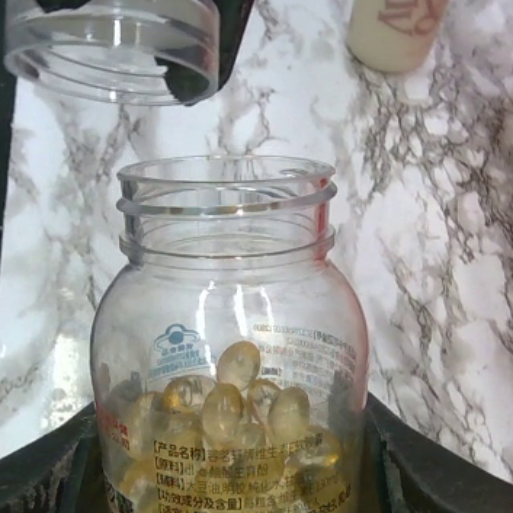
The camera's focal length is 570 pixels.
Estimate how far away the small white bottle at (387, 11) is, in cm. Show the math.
True size ≈ 7.1 cm
Opposite edges: (354, 4), (437, 24)
Size in pixels = √((437 − 354)² + (24 − 4)²) = 85 px
Distance = focal length × true size ÷ size in pixels = 570 × 7.1 ÷ 85 = 47.6 cm
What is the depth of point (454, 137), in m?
0.491
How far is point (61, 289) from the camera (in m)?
0.413
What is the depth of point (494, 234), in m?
0.453
